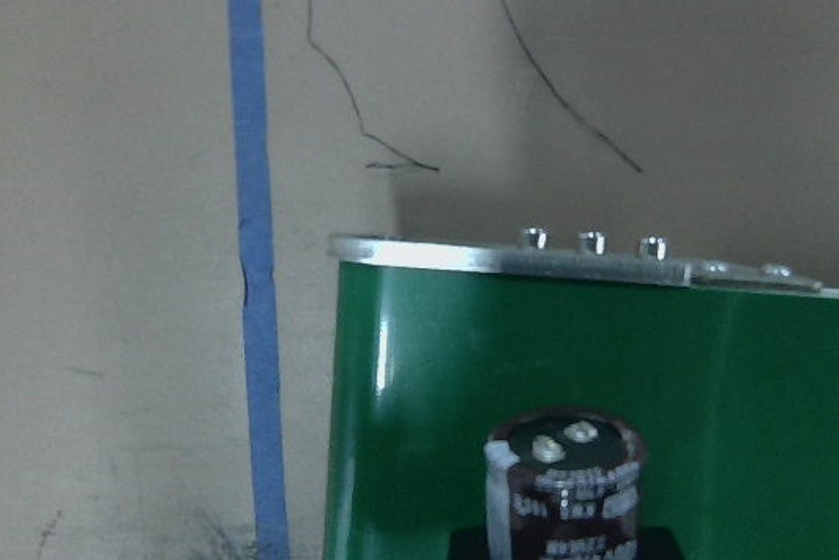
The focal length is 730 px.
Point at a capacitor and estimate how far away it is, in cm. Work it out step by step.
Location: (563, 538)
Edges: (488, 548), (636, 548)
Size in the image = 636 - 488 = 148 px
True size ≈ 2.8 cm
Distance = focal length · true size / size in the image = 730 · 2.8 / 148 = 13.8 cm
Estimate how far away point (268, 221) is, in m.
0.23
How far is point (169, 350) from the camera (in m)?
0.23
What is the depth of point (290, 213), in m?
0.23
